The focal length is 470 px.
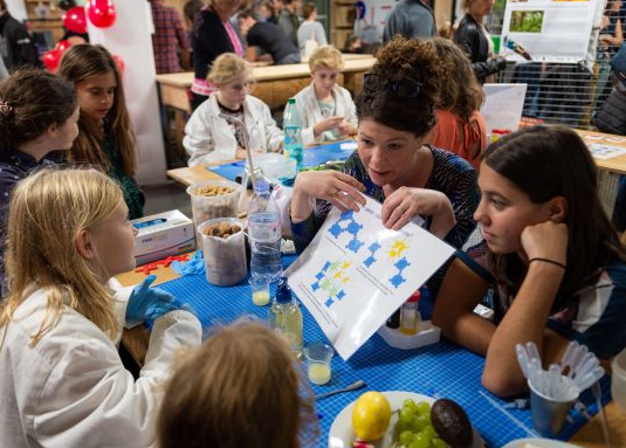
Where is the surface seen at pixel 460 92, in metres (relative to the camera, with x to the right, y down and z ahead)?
(0.74, -0.66, 2.36)

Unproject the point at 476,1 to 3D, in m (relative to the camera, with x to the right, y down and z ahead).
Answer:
(1.26, -1.71, 3.60)

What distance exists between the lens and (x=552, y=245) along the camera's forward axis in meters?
1.00

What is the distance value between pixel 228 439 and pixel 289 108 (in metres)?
2.74

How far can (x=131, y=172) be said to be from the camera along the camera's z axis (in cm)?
248

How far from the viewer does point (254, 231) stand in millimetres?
1511

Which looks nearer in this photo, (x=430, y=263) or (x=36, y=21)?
(x=430, y=263)

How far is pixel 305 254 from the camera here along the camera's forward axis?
1.39m

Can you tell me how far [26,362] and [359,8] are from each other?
1113 centimetres

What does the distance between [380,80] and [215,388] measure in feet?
3.43

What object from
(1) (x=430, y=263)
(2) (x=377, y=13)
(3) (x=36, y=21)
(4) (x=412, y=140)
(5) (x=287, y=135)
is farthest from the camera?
(2) (x=377, y=13)

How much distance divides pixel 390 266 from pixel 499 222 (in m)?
0.27

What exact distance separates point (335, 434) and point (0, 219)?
55.9 inches

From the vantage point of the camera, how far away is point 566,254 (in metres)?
1.02

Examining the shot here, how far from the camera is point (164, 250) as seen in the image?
173cm

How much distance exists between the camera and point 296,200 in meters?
1.43

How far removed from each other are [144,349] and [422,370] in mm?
717

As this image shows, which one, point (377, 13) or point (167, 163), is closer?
point (167, 163)

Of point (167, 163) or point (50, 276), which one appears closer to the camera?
point (50, 276)

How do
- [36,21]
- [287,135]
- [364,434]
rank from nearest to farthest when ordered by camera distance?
[364,434] → [287,135] → [36,21]

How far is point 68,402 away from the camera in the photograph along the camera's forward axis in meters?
0.87

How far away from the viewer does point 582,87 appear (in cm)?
360

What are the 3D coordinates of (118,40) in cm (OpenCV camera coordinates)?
(-185, -175, 439)
